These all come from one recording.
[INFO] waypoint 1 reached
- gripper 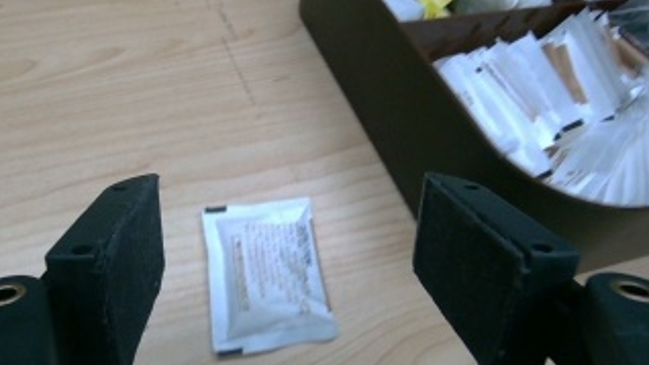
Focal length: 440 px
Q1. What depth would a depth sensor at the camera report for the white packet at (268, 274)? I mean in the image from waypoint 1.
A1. 188 millimetres

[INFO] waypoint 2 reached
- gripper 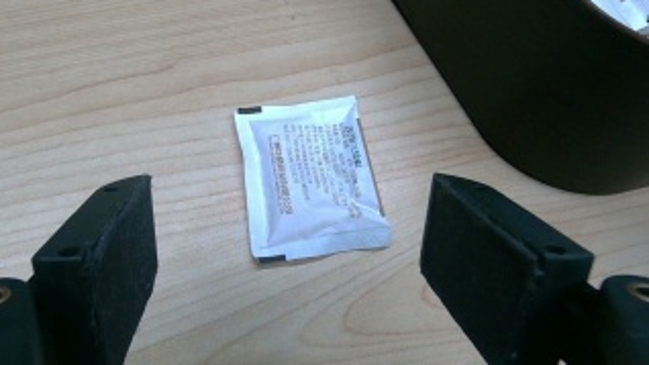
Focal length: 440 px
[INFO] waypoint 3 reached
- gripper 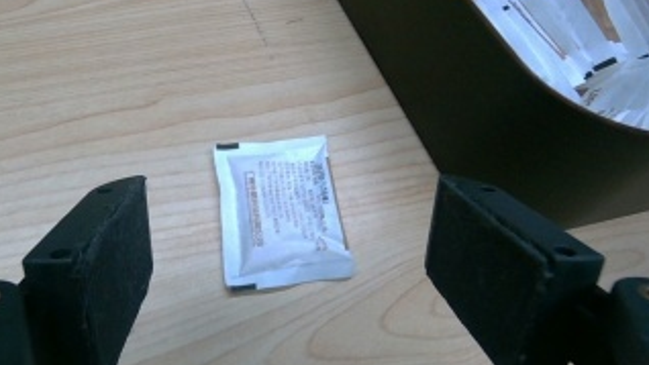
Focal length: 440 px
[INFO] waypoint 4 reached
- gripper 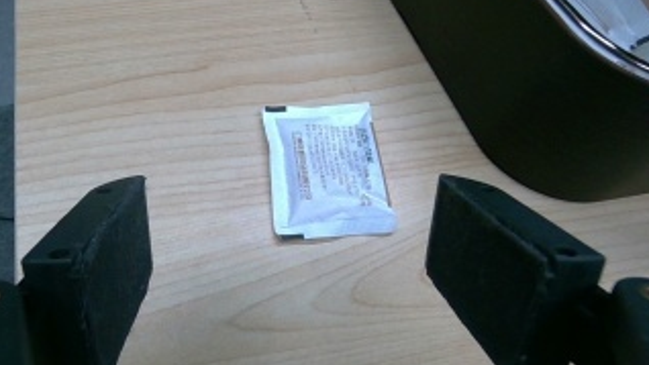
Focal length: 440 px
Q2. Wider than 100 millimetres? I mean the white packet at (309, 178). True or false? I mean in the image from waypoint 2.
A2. false

